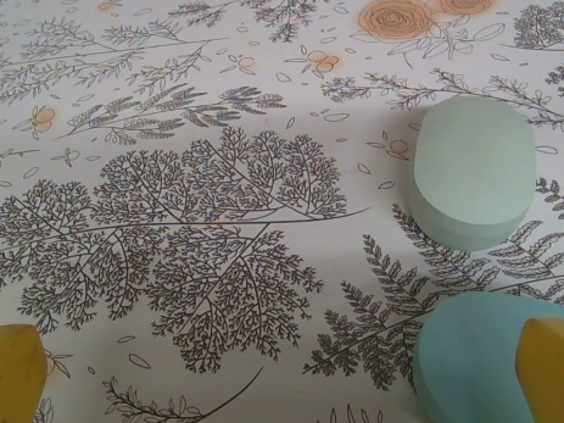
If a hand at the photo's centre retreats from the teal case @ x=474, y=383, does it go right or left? left
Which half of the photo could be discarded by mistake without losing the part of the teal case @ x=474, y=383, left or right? left
